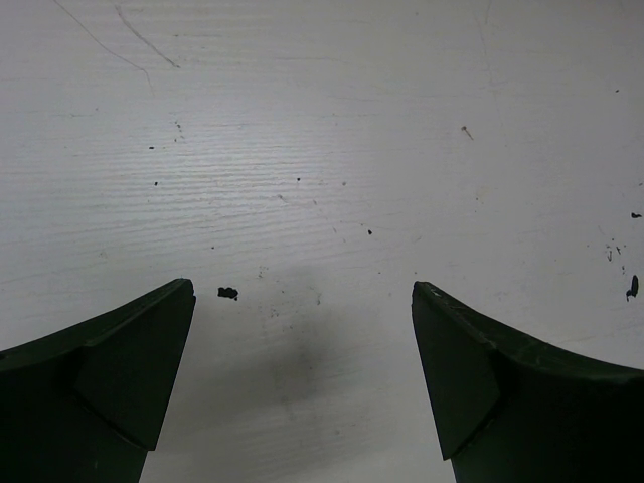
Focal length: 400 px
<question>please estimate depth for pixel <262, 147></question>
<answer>0.211 m</answer>
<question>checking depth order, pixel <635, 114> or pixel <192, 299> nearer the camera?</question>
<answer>pixel <192, 299></answer>
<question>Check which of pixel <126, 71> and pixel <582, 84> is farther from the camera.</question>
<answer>pixel <582, 84></answer>
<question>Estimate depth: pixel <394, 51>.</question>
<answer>0.235 m</answer>
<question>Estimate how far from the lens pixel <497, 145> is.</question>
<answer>0.253 m</answer>
